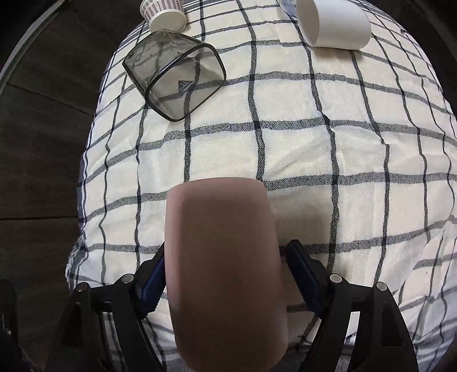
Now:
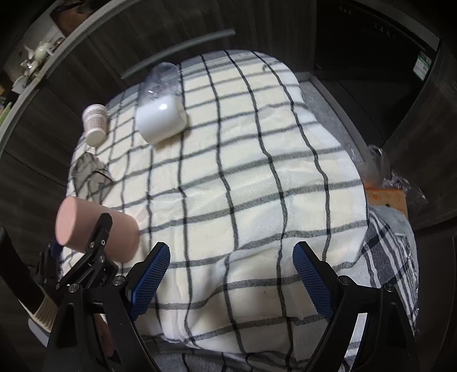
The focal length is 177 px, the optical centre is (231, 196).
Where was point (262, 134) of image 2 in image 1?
[430, 105]
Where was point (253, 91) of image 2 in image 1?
[405, 50]
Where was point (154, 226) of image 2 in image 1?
[343, 175]
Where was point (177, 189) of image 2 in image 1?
[371, 126]
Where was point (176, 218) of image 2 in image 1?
[376, 170]
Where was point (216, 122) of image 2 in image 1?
[388, 63]
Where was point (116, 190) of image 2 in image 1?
[234, 95]
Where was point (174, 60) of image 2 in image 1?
out of view
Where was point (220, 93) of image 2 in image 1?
[375, 33]
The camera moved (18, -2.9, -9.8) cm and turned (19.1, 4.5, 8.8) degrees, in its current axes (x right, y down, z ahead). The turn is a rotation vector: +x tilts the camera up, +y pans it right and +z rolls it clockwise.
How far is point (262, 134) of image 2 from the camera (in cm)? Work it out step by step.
Match in image 1: (430, 105)
Lens distortion: too large to triangulate
Estimated depth ≈ 23.4 cm
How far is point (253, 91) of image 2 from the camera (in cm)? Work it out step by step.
Match in image 1: (405, 50)
Lens distortion: too large to triangulate
Estimated depth ≈ 26.9 cm
